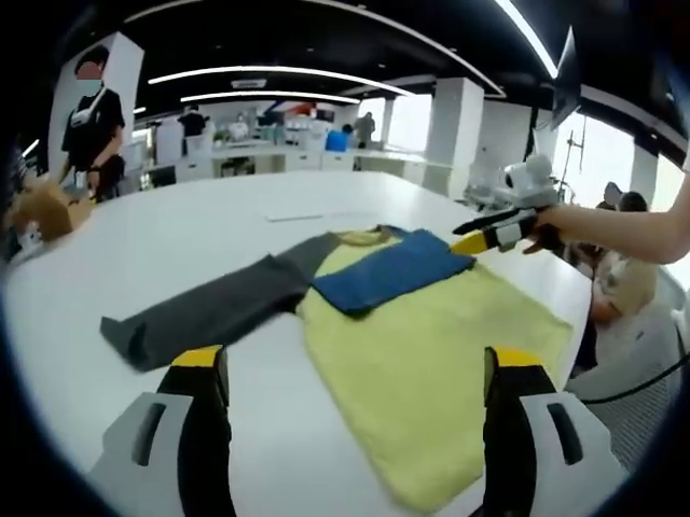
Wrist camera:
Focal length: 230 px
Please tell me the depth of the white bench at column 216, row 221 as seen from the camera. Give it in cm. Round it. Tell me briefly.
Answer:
Close to 46 centimeters.
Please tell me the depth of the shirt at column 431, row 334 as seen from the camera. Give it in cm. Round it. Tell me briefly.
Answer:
Close to 24 centimeters.
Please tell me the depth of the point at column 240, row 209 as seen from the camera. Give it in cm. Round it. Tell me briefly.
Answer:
Close to 54 centimeters.
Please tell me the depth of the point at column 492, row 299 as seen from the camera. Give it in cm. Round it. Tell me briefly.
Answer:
Close to 31 centimeters.
